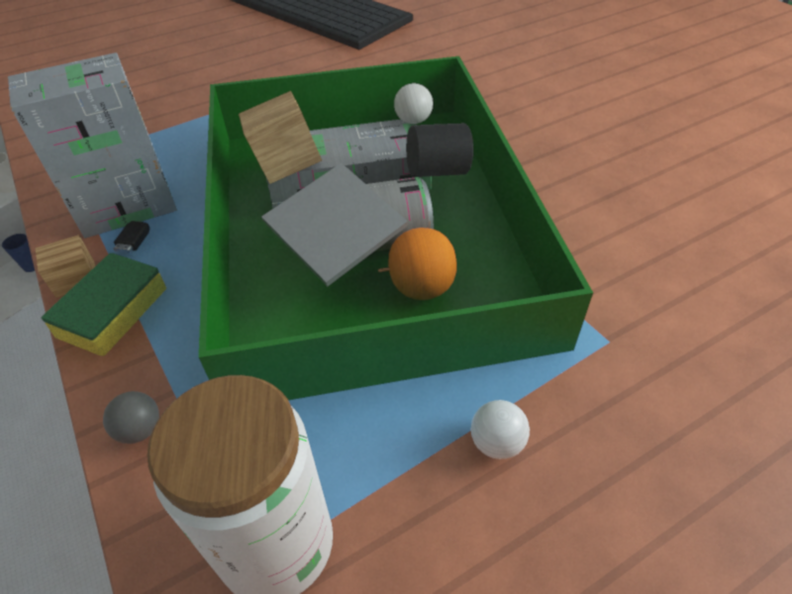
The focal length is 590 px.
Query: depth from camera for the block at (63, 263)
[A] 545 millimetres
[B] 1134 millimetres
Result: A
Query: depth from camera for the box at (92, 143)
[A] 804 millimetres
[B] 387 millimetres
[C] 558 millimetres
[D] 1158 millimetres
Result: C
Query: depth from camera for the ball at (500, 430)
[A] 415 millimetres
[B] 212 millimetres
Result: A
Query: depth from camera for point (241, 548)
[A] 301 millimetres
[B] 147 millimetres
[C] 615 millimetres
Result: A
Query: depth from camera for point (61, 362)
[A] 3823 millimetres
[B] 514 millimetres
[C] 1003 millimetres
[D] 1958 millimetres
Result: B
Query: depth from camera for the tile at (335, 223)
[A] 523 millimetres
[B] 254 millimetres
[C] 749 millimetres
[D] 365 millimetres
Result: A
